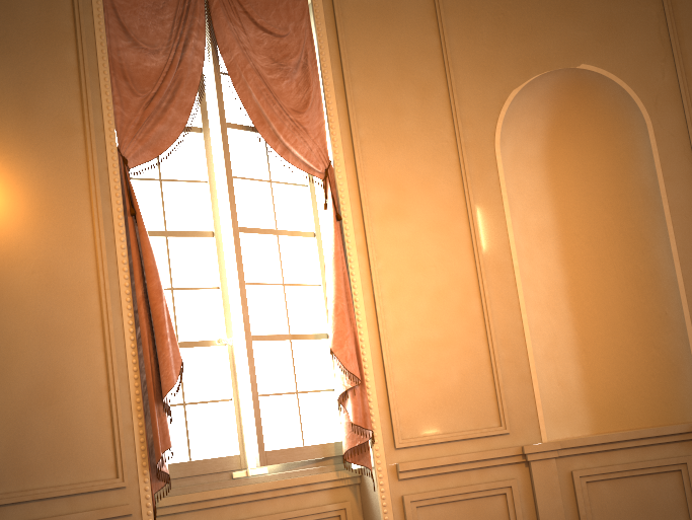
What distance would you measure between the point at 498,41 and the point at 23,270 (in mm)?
3239

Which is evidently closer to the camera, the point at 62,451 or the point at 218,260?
the point at 62,451

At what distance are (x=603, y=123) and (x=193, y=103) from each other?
104 inches

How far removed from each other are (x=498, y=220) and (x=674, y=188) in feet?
3.45

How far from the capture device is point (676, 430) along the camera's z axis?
16.8ft

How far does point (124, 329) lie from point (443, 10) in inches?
113

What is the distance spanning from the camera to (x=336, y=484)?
16.8 feet

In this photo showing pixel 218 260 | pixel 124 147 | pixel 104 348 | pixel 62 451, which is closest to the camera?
pixel 62 451

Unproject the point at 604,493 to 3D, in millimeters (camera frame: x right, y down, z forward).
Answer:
(1498, 1350, 5142)

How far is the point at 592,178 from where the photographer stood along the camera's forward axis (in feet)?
19.5

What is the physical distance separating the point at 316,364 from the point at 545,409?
1449 millimetres

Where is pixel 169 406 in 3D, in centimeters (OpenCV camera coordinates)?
(-87, 73, 442)

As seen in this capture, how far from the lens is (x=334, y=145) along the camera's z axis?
5359mm

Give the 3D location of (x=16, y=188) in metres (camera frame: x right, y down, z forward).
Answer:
(-1.52, -0.33, 4.18)

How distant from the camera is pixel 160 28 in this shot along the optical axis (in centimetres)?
503

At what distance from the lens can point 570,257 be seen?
587 cm

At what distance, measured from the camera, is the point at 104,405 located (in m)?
4.25

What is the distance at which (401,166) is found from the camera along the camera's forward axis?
5.46 meters

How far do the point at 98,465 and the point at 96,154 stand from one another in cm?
154

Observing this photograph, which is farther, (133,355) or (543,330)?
(543,330)

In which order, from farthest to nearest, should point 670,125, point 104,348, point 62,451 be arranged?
point 670,125, point 104,348, point 62,451

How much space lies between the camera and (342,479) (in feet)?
16.8
